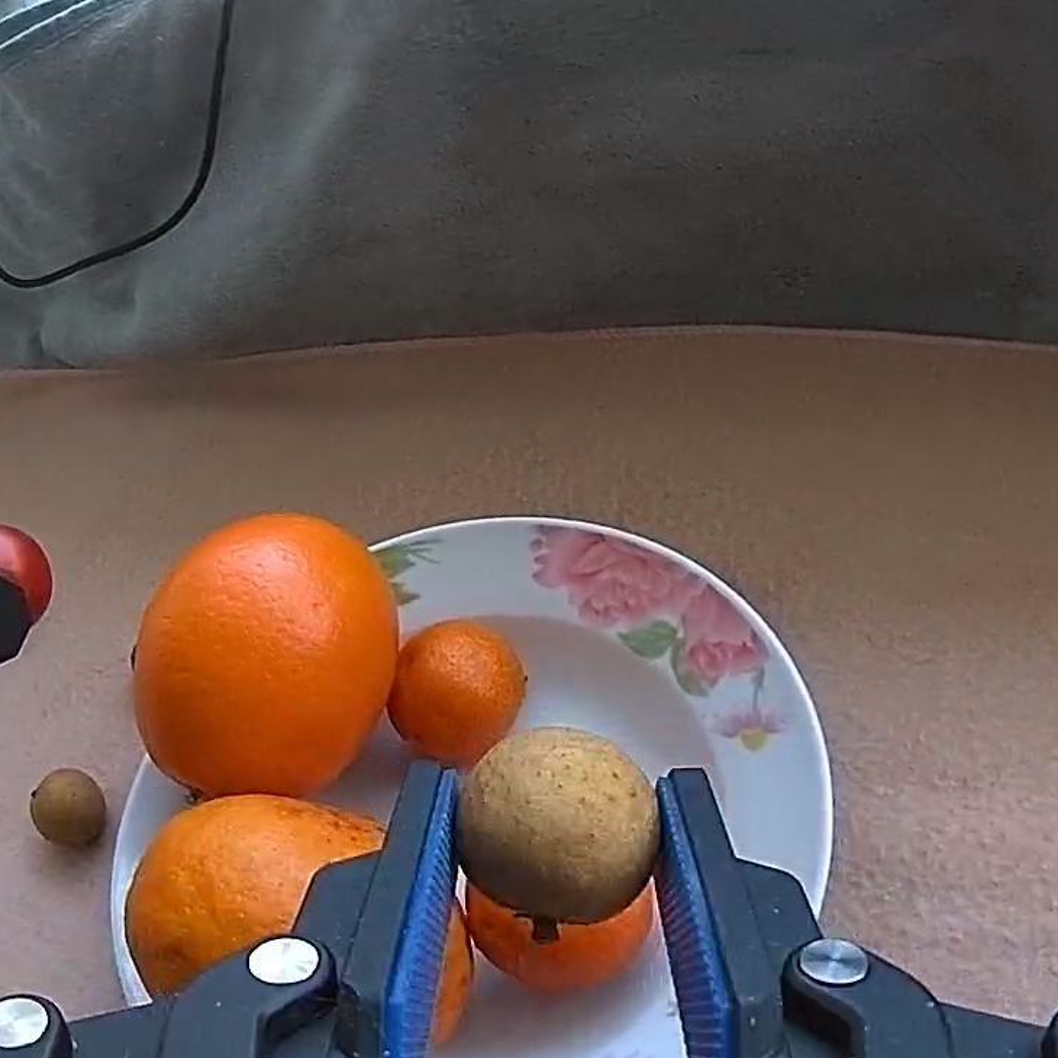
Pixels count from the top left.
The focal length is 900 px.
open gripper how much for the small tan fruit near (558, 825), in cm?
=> 2.6 cm
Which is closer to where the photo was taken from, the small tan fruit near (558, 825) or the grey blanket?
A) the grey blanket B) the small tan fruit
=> B) the small tan fruit
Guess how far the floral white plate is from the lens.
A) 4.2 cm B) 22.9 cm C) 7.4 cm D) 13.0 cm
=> B) 22.9 cm
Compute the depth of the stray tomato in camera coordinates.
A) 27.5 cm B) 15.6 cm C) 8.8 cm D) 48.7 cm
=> B) 15.6 cm
